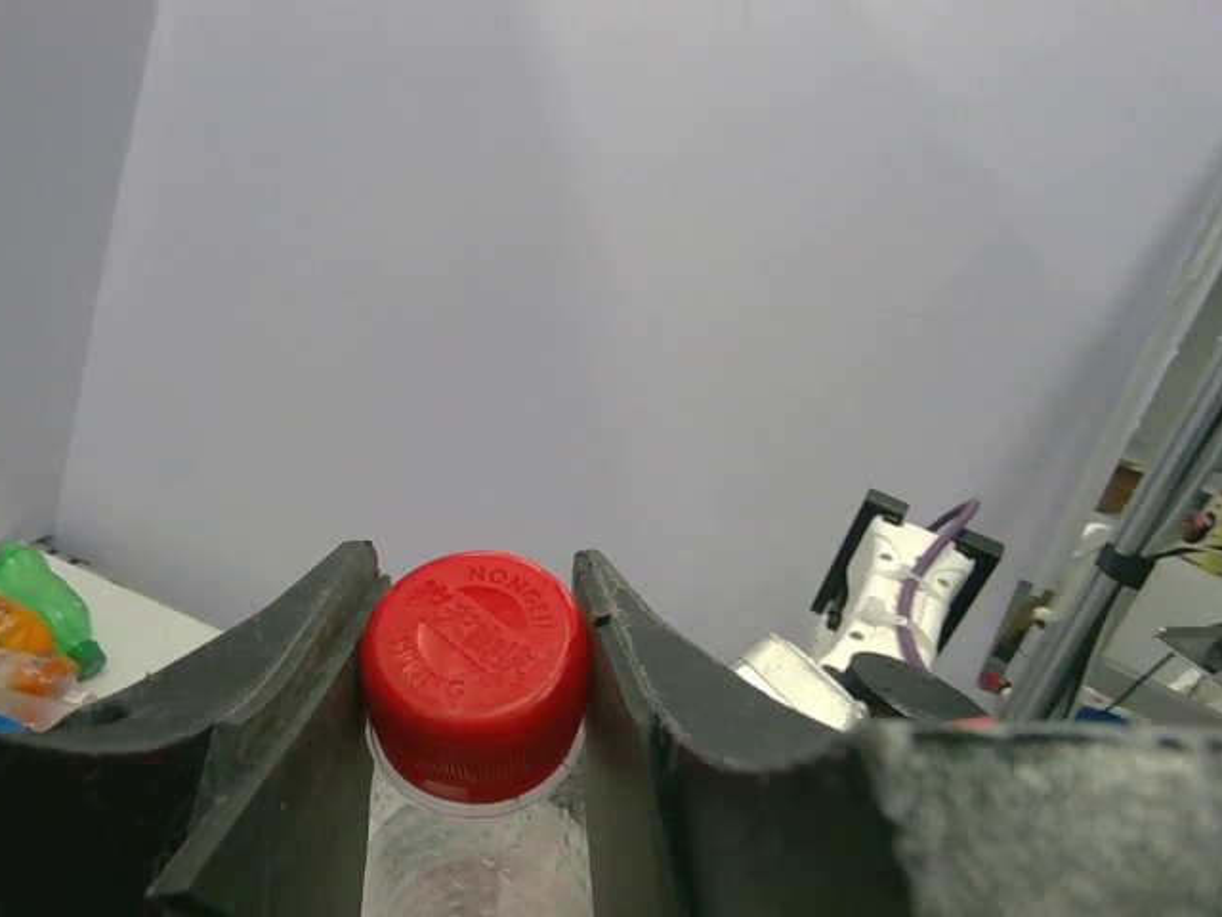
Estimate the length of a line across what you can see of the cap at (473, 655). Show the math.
Real span ≈ 3.4 cm
Endpoints: (473, 553), (473, 803)
Apparent span = 803 - 553 = 250 px
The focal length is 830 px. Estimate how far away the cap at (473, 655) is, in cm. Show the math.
Distance = focal length · real span / apparent span = 830 · 3.4 / 250 = 11.3 cm
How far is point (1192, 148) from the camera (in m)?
0.733
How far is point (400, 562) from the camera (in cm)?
89.7
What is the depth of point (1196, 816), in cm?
3.1
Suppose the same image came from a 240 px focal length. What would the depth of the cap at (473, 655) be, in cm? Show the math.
Distance = focal length · real span / apparent span = 240 · 3.4 / 250 = 3.3 cm
